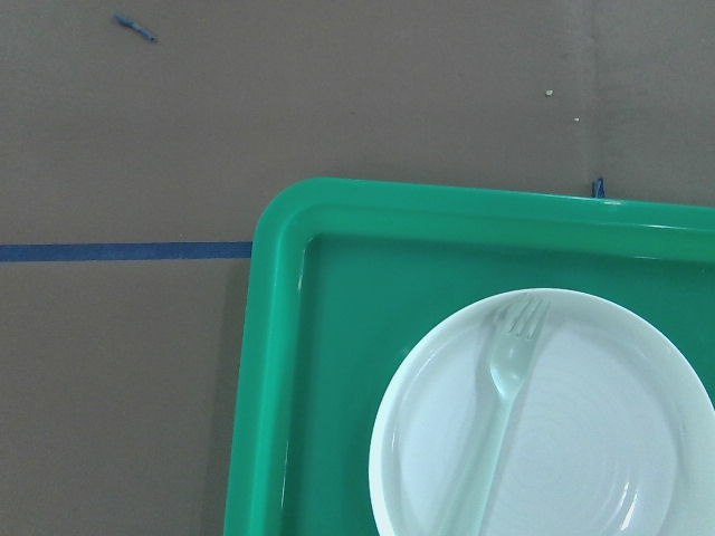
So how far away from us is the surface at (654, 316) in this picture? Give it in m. Around 0.297 meters.
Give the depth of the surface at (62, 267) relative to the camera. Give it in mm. 296 millimeters or so.
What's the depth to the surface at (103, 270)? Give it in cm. Estimated at 29.6 centimeters.
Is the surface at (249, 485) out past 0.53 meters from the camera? No.
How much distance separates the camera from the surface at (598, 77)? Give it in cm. Depth: 31.4 centimeters.
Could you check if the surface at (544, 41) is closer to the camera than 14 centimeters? No.
